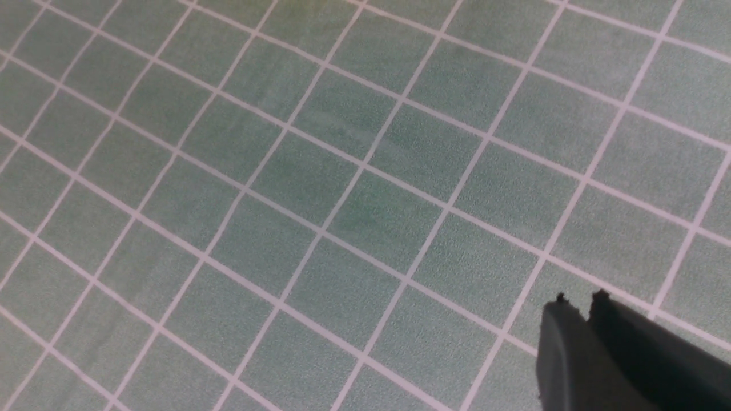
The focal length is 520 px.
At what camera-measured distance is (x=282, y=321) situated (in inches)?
9.66

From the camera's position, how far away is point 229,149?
0.278 metres

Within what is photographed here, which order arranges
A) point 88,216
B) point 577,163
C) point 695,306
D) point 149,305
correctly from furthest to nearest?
1. point 88,216
2. point 149,305
3. point 577,163
4. point 695,306

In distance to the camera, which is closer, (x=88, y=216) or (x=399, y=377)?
(x=399, y=377)

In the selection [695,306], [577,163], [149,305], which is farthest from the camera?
[149,305]

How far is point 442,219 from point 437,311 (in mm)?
43

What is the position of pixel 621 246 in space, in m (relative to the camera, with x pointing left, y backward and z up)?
(-0.106, -0.225, -0.013)

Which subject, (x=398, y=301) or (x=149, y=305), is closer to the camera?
(x=398, y=301)

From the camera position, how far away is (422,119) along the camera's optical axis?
0.260 metres

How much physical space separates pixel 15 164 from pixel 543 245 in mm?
297

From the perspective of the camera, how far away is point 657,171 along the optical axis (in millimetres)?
231

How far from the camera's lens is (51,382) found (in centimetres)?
26.1

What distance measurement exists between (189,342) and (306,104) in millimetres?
134

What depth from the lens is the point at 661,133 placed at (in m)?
0.235

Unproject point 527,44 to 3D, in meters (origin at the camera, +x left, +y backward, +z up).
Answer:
(-0.076, -0.261, 0.086)

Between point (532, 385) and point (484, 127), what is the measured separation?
0.120 m

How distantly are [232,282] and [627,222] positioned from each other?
186mm

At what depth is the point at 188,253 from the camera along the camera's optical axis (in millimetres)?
266

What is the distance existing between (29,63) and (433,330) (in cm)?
29.7

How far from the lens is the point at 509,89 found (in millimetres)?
256

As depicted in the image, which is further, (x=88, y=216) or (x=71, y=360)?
(x=88, y=216)

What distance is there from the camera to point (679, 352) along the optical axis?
0.084 meters

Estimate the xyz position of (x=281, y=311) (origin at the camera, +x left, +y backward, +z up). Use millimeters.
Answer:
(45, -247, -46)
